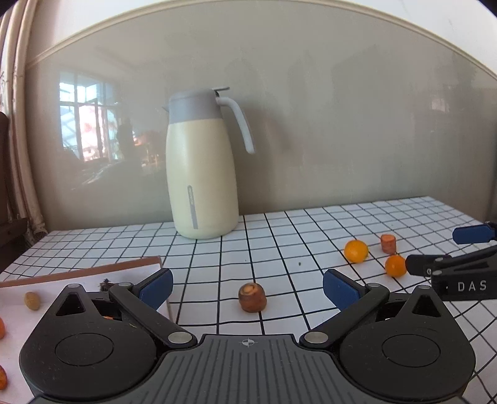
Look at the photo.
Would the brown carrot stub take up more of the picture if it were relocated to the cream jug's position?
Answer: No
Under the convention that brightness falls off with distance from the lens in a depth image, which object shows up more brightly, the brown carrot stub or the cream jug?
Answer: The brown carrot stub
